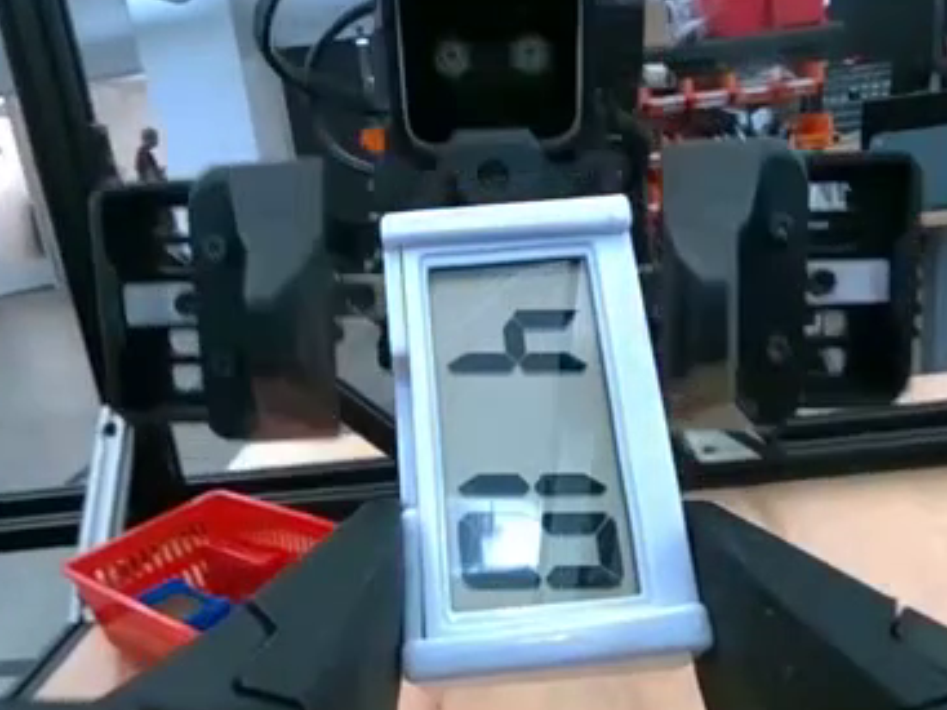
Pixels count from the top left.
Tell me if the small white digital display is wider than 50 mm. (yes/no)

No.

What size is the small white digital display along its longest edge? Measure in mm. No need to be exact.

45 mm.

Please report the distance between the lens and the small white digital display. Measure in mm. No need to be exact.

106 mm.

